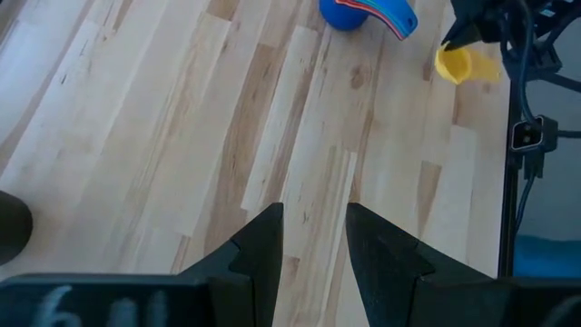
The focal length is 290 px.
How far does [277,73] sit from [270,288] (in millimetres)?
376

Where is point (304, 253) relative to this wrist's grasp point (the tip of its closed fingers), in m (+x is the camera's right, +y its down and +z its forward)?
(0.005, 0.091, 0.258)

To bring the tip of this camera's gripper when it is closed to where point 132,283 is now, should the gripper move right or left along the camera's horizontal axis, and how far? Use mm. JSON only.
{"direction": "left", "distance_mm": 29}

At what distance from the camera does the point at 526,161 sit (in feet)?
1.397

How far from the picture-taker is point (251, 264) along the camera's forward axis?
0.062 m

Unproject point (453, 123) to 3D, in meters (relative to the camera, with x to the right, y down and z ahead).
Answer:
(0.246, -0.066, 0.446)

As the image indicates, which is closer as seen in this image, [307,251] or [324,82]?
[307,251]

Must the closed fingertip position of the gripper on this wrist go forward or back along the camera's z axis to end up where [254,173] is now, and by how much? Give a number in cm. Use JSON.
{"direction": "forward", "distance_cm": 27.0}

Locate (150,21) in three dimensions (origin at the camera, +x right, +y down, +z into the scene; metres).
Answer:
(-0.195, -0.199, 0.400)

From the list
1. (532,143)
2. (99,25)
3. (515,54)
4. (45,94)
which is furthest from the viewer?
(532,143)

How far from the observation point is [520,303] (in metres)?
0.037

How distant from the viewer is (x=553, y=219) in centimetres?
142.0

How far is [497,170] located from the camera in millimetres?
441

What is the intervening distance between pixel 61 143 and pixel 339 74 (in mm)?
371

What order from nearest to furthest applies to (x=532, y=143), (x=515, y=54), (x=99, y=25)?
(x=515, y=54) < (x=99, y=25) < (x=532, y=143)

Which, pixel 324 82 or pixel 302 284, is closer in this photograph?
pixel 302 284

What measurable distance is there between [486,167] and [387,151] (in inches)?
6.31

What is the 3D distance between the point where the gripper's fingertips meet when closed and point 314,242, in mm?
274

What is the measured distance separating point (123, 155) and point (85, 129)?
2.24 inches

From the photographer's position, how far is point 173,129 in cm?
37.4

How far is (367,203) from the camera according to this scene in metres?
0.395

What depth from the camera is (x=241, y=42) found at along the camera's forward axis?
0.416m

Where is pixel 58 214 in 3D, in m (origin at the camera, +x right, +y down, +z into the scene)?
(-0.267, 0.056, 0.331)

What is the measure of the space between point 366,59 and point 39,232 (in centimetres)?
47.5

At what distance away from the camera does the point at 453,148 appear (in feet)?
1.431

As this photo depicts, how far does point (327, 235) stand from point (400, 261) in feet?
1.045
